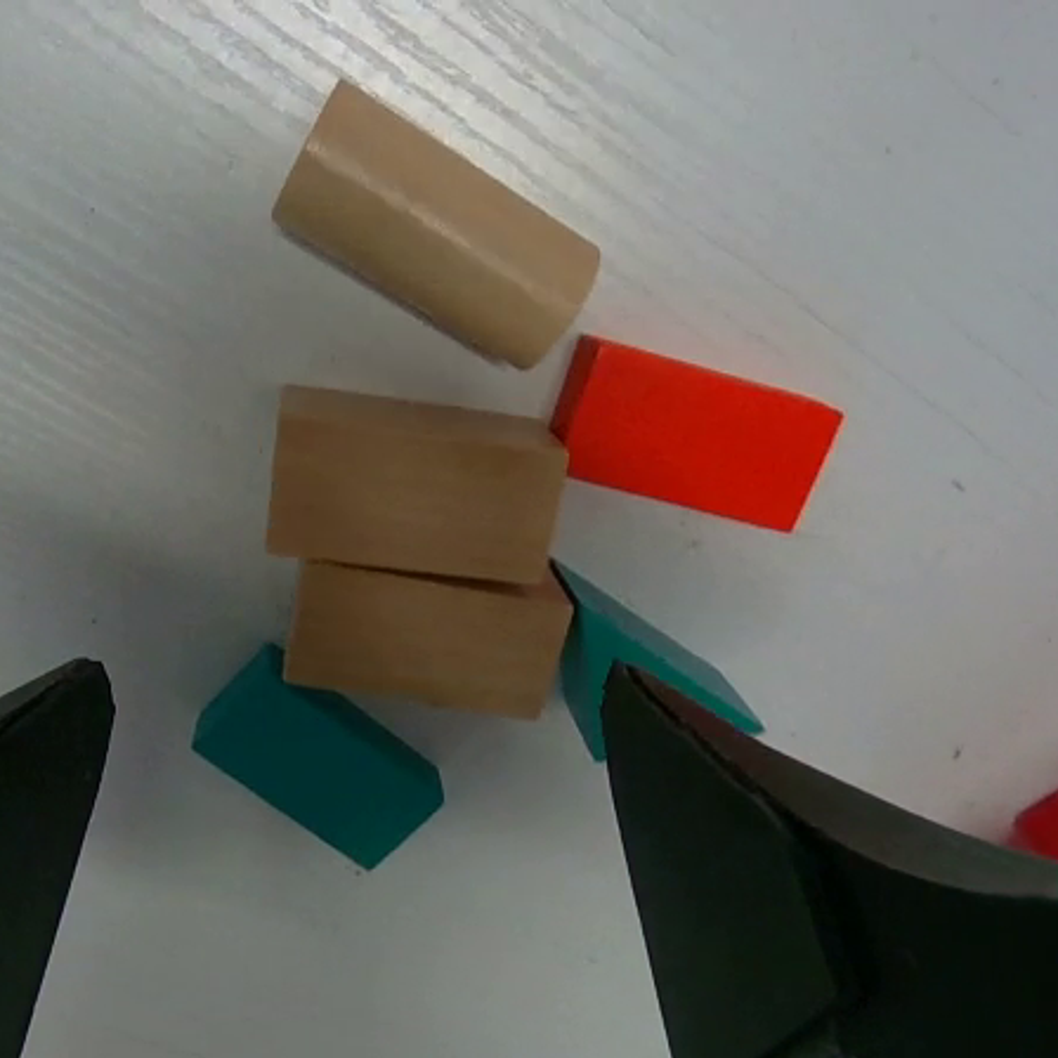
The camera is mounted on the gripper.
- Pulling a string tight with the red block @ (x=695, y=433) as the anchor and the tan cylinder @ (x=433, y=225) as the far end, which way does it stretch in the image, left or right?
- left
- Would nudging the red block @ (x=695, y=433) rightward in the camera's view give it more room from the tan cylinder @ (x=433, y=225)?
- yes
- If y coordinates were measured upward from the bottom edge of the photo, which of the wood block tower or the tan cylinder @ (x=433, y=225) would have the larger y?
- the tan cylinder
